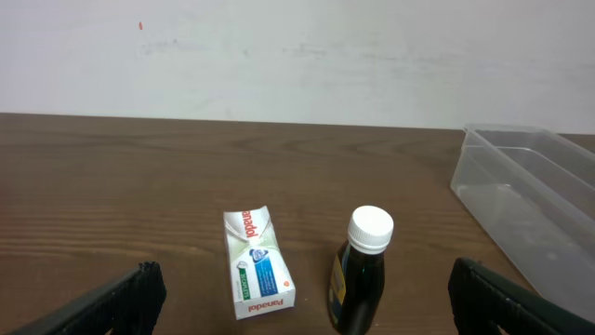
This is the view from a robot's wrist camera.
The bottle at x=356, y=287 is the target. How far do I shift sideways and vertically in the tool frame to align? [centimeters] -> right: 4.2, down: 10.3
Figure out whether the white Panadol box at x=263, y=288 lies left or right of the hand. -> left
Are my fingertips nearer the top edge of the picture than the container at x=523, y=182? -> no
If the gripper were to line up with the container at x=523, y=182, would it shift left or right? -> right
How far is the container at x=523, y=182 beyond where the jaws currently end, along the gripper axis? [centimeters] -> 20.4
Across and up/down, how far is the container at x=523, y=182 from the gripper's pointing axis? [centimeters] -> right: 23.4, down: 7.9
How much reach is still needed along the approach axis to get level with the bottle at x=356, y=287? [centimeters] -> 8.9
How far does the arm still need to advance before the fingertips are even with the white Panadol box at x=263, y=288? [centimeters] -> 10.8
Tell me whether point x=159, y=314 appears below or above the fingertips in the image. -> below
